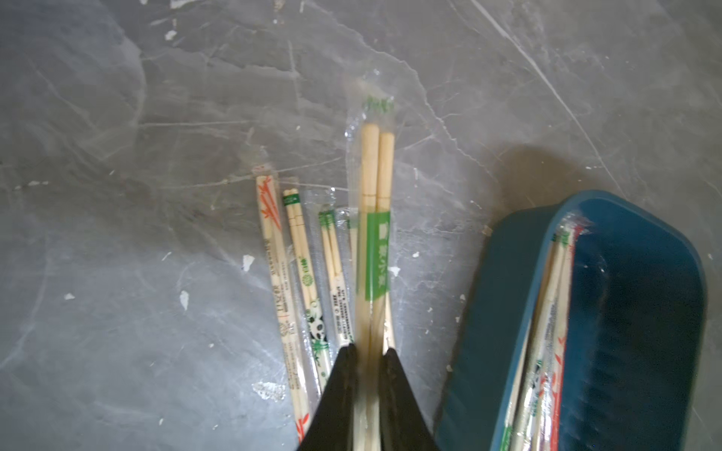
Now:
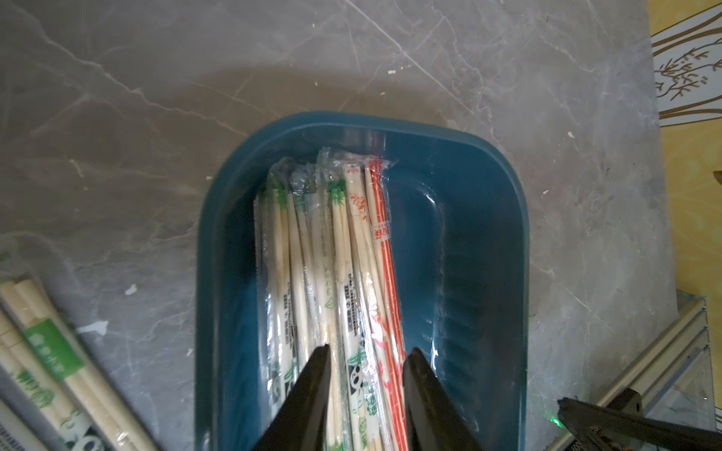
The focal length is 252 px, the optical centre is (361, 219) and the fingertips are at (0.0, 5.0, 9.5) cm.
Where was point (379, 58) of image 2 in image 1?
[582, 157]
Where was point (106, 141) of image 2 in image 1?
[432, 163]
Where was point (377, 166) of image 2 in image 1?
[583, 230]
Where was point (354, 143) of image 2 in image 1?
[596, 213]
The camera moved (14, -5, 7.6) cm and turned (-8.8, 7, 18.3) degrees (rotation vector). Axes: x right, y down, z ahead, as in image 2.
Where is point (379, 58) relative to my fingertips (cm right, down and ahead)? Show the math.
Same point in image 1: (582, 157)
Lens distortion: small
Corrected for the turn = (582, 157) rotated by (8.8, -7, -18.3) degrees = (511, 61)
Shift in x = 511 - 379 = 132 px
Pixels from centre = 511 - 361 = 150 px
Depth = (focal length · move right - pixels from centre · move ahead) / shift = (252 · 14 - 150 · 7.6) / 132 = (3528 - 1140) / 132 = 2388 / 132 = 18.1 cm
Right of the camera ≈ 1.2 cm
Down from the camera ≈ -10.8 cm
From the fingertips = (right, down, depth) - fingertips = (1.2, -10.8, 18.1) - (0.0, 5.0, 9.5) = (1.2, -15.8, 8.6) cm
Would closing now pinch that exact spot? no
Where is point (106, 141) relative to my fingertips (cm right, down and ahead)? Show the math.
Same point in image 1: (432, 163)
Lens distortion: small
Corrected for the turn = (432, 163) rotated by (8.8, -7, -18.3) degrees = (375, 107)
Shift in x = 375 - 106 = 269 px
Pixels from centre = 375 - 361 = 14 px
Depth = (focal length · move right - pixels from centre · move ahead) / shift = (252 · 14 - 14 · 7.6) / 269 = (3528 - 106.4) / 269 = 3421.6 / 269 = 12.7 cm
Right of the camera ≈ -12.9 cm
Down from the camera ≈ -3.7 cm
From the fingertips = (right, down, depth) - fingertips = (-12.9, -3.7, 12.7) - (0.0, 5.0, 9.5) = (-12.9, -8.7, 3.2) cm
Would closing now pinch that exact spot? no
